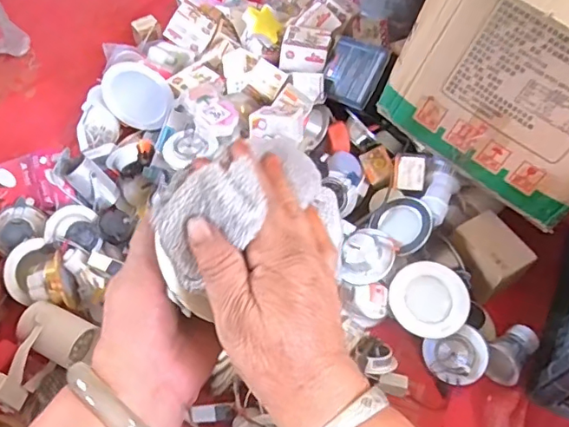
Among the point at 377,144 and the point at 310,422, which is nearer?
the point at 310,422

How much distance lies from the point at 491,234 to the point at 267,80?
0.437 meters

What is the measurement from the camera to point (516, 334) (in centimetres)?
82.4

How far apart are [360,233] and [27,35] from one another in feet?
2.951

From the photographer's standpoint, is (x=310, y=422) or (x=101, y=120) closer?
(x=310, y=422)

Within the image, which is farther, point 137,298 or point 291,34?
point 291,34

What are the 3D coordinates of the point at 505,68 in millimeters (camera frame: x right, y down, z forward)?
(287, -190, 727)

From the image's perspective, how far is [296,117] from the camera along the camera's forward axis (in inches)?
33.26

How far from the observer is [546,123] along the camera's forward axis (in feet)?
2.397

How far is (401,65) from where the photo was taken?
0.850 m

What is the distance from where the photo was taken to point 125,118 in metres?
1.013

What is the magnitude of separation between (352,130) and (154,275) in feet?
2.355

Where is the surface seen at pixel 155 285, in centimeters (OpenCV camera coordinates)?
(-7.2, 4.0, 29.6)

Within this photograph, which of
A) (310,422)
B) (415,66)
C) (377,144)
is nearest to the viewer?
(310,422)

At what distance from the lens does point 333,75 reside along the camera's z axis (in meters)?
0.970

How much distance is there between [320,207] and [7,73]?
105.5cm

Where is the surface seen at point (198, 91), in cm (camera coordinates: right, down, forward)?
(-14.4, -20.3, 89.2)

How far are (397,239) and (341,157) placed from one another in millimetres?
168

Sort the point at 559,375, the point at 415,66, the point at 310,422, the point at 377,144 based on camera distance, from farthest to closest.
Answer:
the point at 377,144 → the point at 415,66 → the point at 559,375 → the point at 310,422

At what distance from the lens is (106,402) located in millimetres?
287

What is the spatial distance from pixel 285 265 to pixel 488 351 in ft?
2.068

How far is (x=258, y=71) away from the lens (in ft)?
3.034

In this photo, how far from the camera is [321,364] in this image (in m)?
0.253
